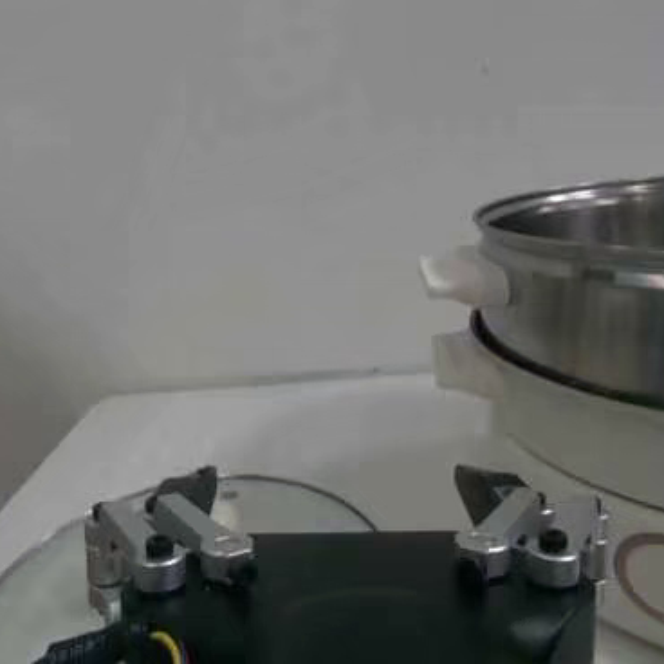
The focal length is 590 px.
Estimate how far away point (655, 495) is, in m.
0.279
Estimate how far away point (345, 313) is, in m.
0.691
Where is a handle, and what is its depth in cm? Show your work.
Position in the image: (464, 280)
Edge pixels: (423, 276), (507, 276)
Size in the image = 507 - 423 = 84 px
True size ≈ 4.7 cm
Distance = focal length × true size / size in the image = 590 × 4.7 / 84 = 33.0 cm
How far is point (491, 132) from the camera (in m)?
0.618
